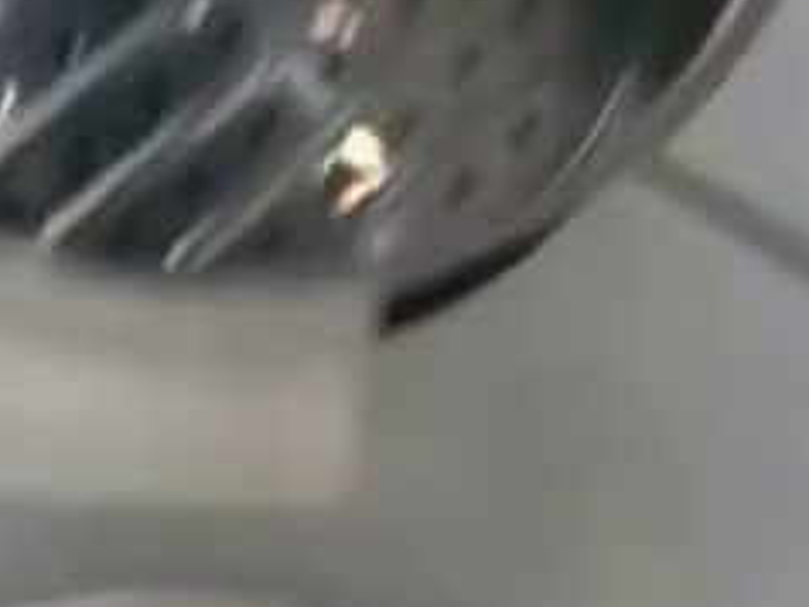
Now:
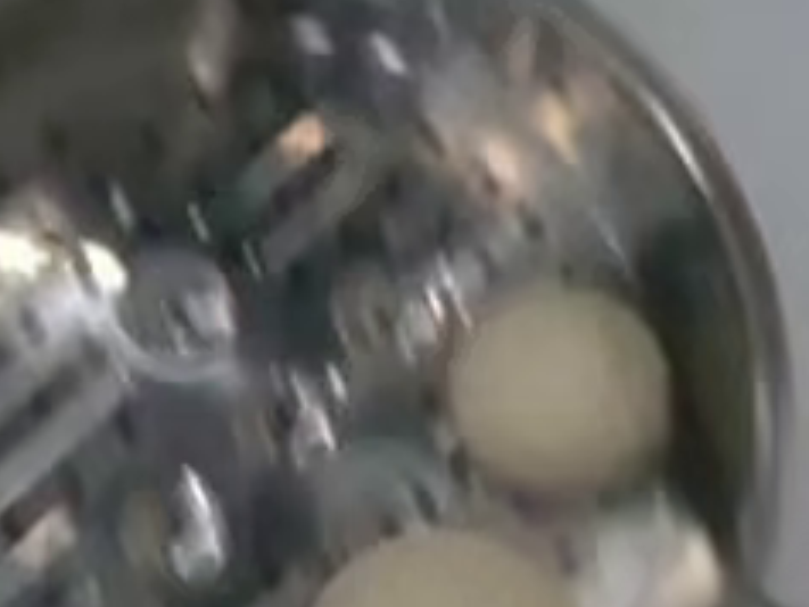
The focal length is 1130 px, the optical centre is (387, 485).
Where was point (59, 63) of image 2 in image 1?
out of view
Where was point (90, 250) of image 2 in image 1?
out of view
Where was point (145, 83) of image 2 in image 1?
out of view
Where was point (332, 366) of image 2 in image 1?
out of view
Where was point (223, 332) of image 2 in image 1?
out of view
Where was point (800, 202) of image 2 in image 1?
out of view
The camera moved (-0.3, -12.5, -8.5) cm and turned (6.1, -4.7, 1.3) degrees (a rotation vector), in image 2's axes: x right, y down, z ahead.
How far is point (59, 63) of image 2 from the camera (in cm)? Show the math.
In image 1: out of view, so can't triangulate
Estimated depth ~ 37.9 cm
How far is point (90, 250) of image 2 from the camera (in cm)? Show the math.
In image 1: out of view, so can't triangulate
Estimated depth ~ 38.4 cm
